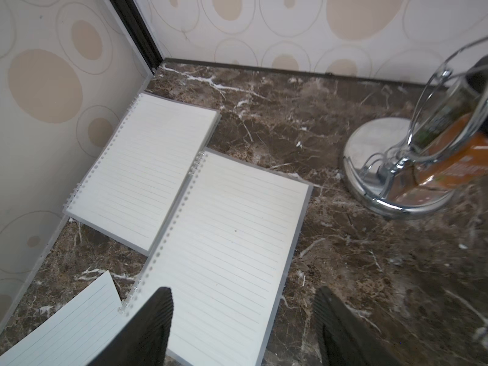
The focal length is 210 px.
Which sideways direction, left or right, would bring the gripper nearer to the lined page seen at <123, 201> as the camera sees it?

left

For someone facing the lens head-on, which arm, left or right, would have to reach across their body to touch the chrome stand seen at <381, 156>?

right

